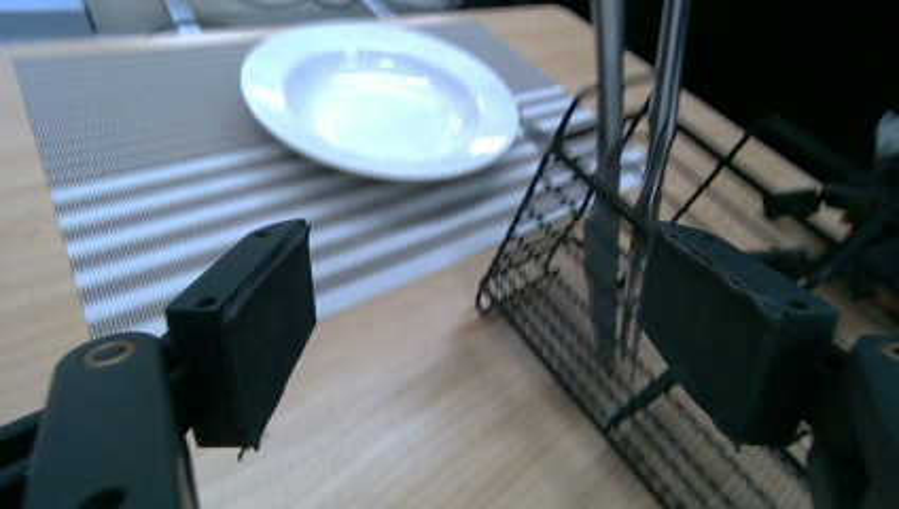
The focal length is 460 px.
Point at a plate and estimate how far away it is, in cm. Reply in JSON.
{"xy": [372, 96], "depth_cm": 39.2}
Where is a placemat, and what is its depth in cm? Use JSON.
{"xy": [172, 174], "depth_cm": 29.8}
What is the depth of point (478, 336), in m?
0.269
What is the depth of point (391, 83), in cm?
40.6
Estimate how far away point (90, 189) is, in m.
0.277
